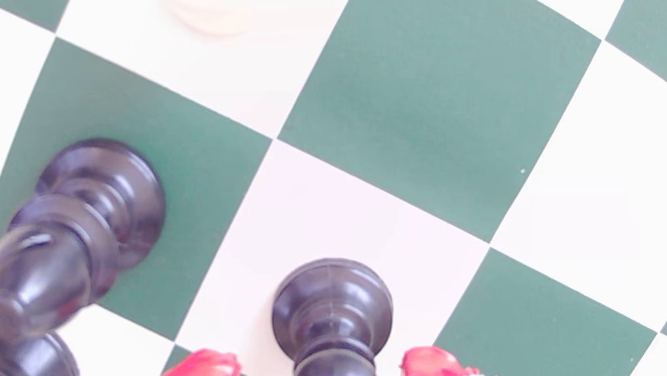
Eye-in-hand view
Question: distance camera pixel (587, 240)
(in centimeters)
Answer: Around 12.1 cm.

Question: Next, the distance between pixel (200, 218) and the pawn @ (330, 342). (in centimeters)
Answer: roughly 2.9 cm

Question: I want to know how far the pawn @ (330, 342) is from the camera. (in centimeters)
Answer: Estimated at 10.2 cm.

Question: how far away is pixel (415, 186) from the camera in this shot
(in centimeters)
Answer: Estimated at 11.8 cm.

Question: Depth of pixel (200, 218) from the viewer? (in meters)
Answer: Estimated at 0.118 m.

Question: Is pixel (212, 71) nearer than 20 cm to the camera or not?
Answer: Yes

